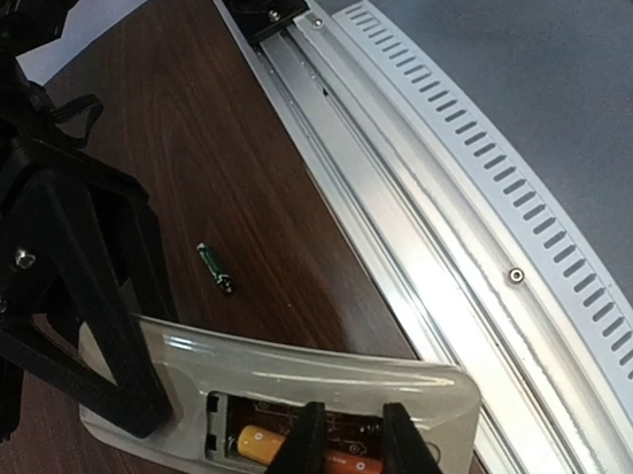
**Question:** The orange battery at 260,445 sits on which side of the fingers, left or right? Use a full sentence.
**Answer:** The orange battery at 260,445 is positioned to the gripper's left.

